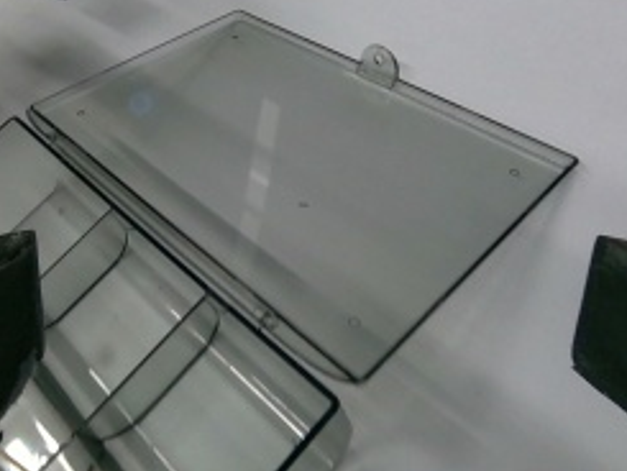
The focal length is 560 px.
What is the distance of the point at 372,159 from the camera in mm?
231

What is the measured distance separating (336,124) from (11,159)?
14.3 cm

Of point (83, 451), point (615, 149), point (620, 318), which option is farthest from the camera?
point (615, 149)

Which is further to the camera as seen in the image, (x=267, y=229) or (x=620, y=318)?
(x=267, y=229)

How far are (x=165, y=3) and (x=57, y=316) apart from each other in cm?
19.4

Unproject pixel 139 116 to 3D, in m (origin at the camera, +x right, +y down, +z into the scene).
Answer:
(-0.088, -0.060, 0.271)

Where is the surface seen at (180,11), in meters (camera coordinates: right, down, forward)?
(-0.076, -0.128, 0.306)

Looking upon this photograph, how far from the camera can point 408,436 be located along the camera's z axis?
17.8 centimetres

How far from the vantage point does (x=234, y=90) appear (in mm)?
266

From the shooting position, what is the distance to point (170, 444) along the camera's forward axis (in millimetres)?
188

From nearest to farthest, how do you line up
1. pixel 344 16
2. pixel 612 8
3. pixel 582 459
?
1. pixel 582 459
2. pixel 612 8
3. pixel 344 16

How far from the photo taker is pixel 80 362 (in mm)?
209

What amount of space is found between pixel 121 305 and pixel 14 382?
147 mm

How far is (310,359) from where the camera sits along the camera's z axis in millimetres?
195

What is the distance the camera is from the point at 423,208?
21.6cm

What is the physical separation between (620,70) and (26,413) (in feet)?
0.87

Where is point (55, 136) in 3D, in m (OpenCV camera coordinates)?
(-0.104, -0.039, 0.211)

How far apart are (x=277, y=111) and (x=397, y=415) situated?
0.465 feet

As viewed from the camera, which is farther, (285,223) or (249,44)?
(249,44)

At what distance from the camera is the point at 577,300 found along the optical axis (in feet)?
0.62

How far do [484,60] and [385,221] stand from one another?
0.291 feet

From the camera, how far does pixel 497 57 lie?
0.24m

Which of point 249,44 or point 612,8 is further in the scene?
point 249,44
